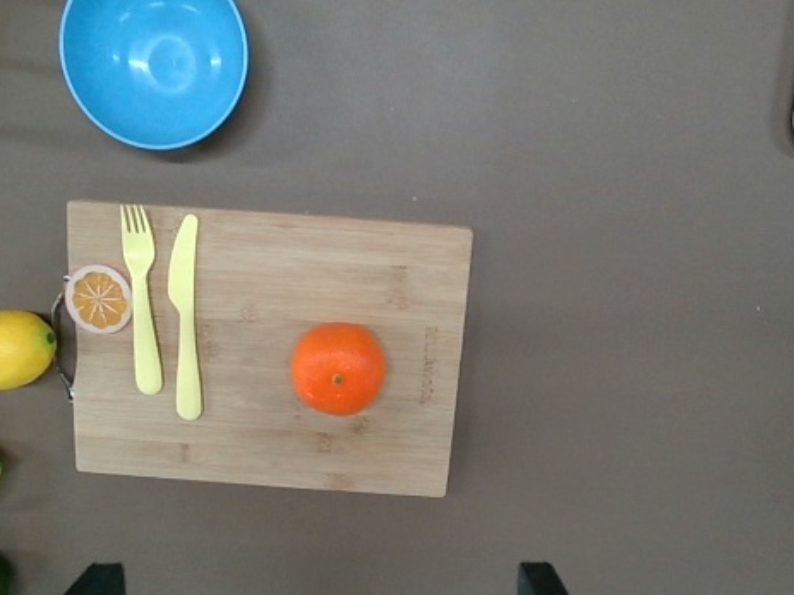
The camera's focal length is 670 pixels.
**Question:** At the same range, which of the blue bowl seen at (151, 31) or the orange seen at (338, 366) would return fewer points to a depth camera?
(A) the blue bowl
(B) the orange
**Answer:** B

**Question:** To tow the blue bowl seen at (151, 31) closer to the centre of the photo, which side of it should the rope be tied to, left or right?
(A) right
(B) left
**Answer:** A

